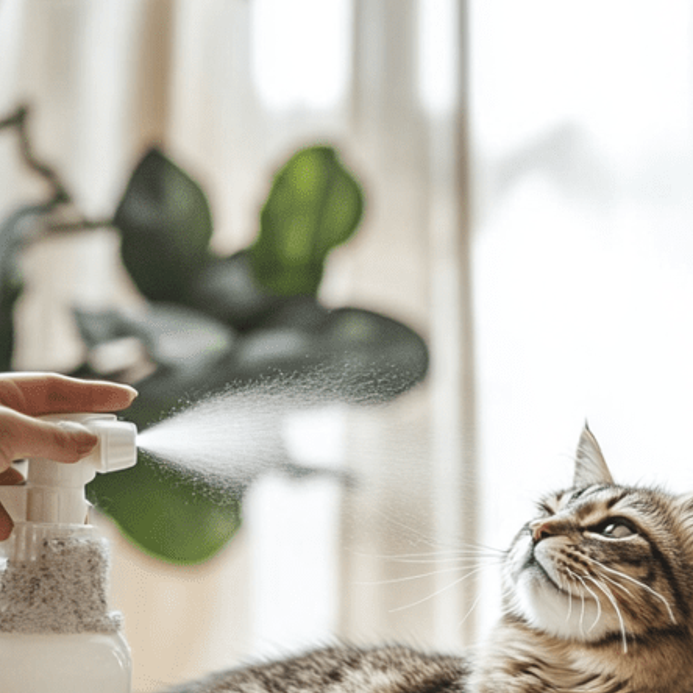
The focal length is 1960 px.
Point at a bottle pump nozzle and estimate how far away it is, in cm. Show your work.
Location: (74, 478)
Opposite edges: (28, 522), (124, 422)
Apparent size = √((124 − 28)² + (522 − 422)²) = 139 px
Actual size ≈ 5.5 cm
Depth = focal length × actual size ÷ apparent size = 1960 × 5.5 ÷ 139 = 77.6 cm
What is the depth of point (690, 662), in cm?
95.1
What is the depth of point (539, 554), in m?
0.965
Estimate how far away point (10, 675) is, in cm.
75.8
